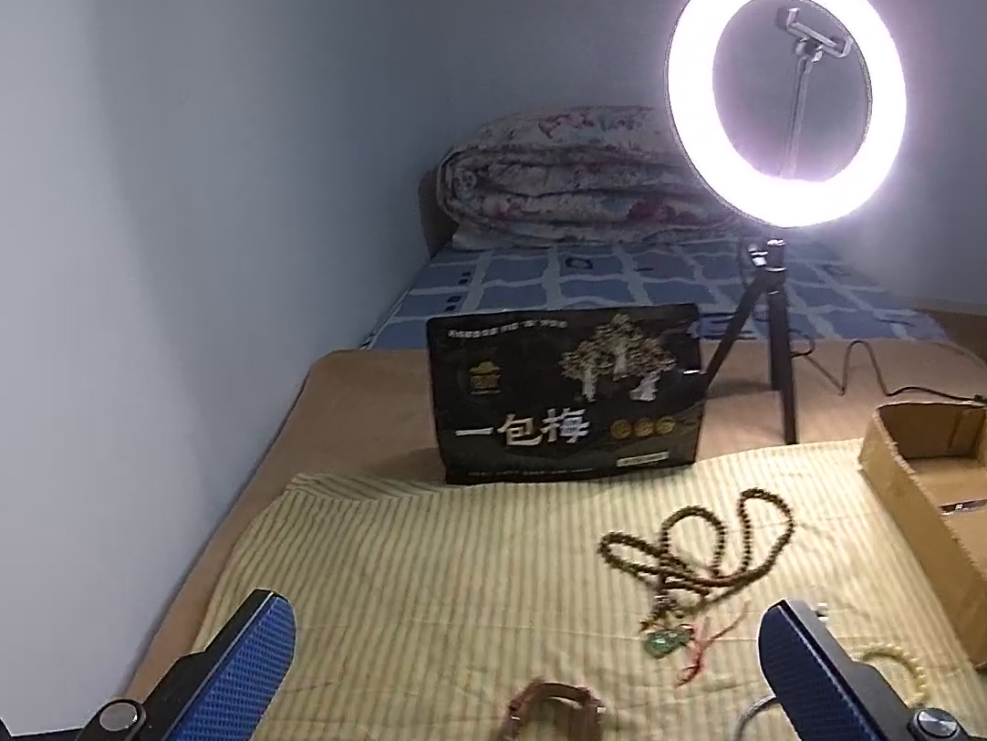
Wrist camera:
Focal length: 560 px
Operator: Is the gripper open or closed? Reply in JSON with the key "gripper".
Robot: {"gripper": "open"}
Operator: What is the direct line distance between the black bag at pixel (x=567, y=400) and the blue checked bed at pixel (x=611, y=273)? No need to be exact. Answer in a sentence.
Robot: The segment joining the black bag at pixel (x=567, y=400) and the blue checked bed at pixel (x=611, y=273) has a length of 66 cm.
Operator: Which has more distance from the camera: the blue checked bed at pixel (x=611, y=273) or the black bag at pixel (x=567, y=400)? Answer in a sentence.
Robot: Between the black bag at pixel (x=567, y=400) and the blue checked bed at pixel (x=611, y=273), the greater distance from the camera belongs to the blue checked bed.
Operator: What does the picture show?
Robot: A gripper with blue pads reaches over a striped cloth on a bed, where beads and bracelets lie near a black package, a lit ring light and a cardboard box, with a folded floral quilt behind.
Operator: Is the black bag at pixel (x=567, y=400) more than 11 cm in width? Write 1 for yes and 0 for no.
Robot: 1
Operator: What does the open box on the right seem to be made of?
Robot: Brown cardboard
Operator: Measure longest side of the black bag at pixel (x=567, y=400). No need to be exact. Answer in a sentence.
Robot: The physical length of the black bag at pixel (x=567, y=400) comes to roughly 24 cm.
